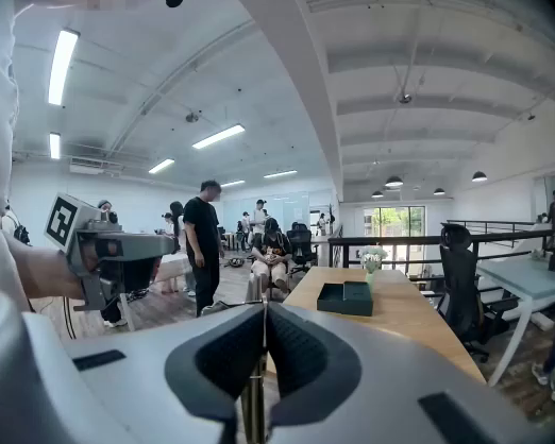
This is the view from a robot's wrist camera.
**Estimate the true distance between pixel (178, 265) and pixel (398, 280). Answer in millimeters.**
Approximately 2361 mm

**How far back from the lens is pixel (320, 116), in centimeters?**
Approximately 132.9 cm

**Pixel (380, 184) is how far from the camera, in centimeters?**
Approximately 656.8 cm

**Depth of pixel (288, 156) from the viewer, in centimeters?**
Approximately 568.1 cm

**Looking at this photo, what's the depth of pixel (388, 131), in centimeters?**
Approximately 368.4 cm

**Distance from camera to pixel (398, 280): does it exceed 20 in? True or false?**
True

